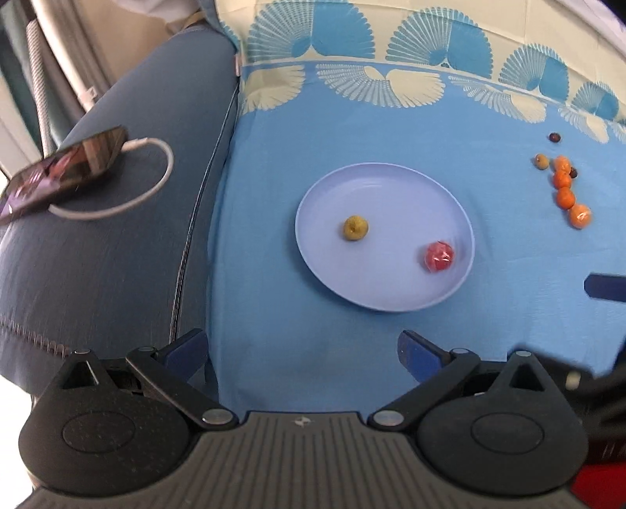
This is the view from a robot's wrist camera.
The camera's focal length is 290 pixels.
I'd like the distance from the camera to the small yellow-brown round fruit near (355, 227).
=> Approx. 30.6cm
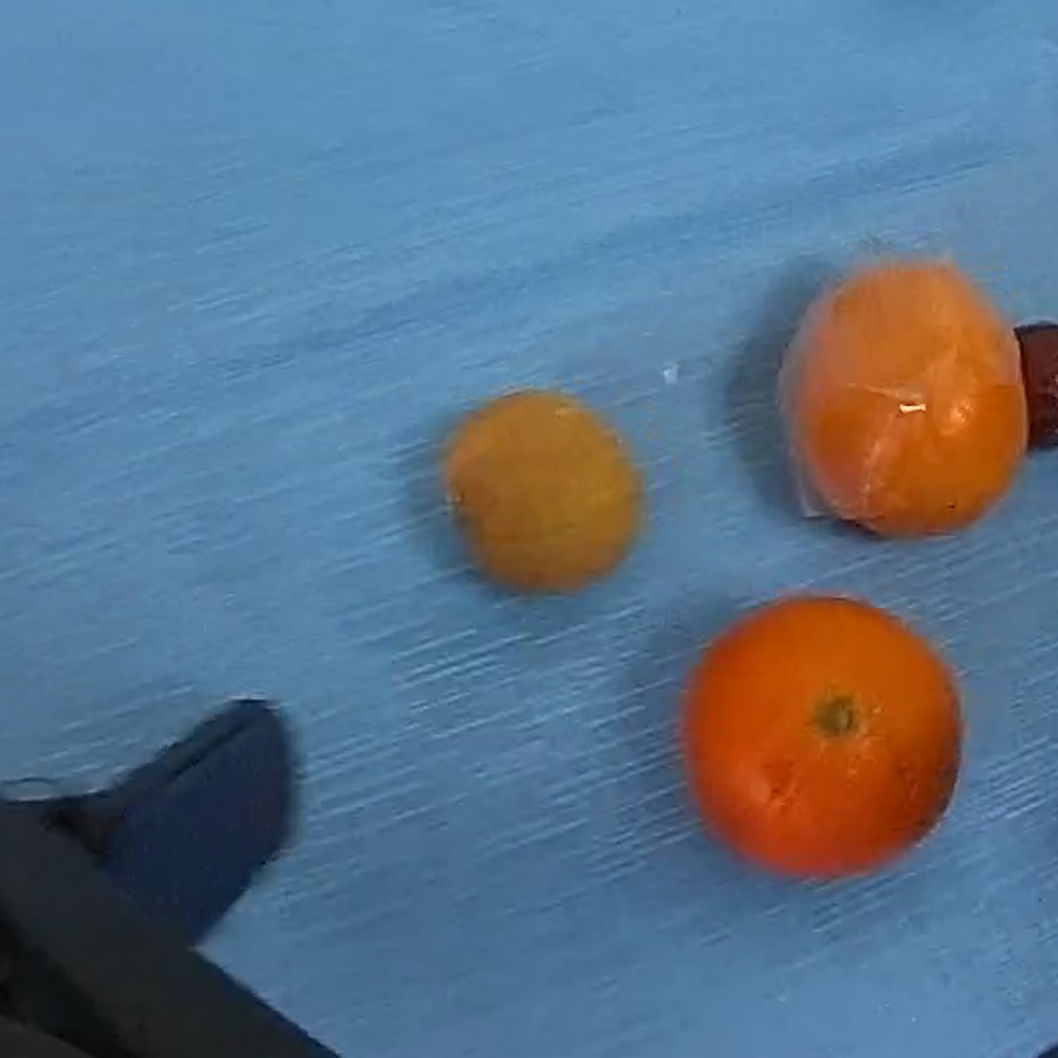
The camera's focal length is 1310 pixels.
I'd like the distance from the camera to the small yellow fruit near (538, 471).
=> Approx. 16.9cm
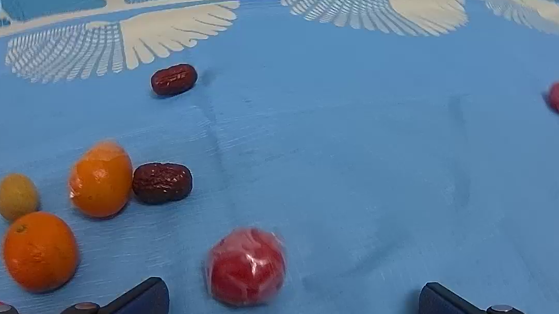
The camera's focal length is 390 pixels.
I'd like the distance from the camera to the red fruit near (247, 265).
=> Approx. 13.9cm
